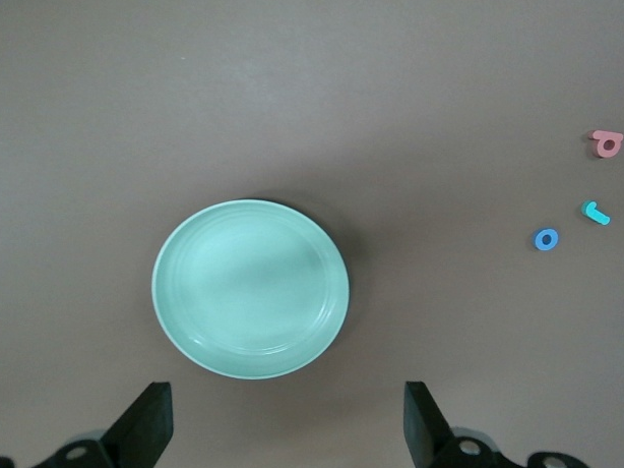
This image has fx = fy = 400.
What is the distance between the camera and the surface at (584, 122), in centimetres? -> The camera sees the surface at (584, 122) at a depth of 39.2 cm.
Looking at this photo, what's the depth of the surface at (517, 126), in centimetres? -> The surface at (517, 126) sits 39.1 cm from the camera.
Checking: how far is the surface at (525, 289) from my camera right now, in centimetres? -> The depth at the surface at (525, 289) is 43.9 cm.
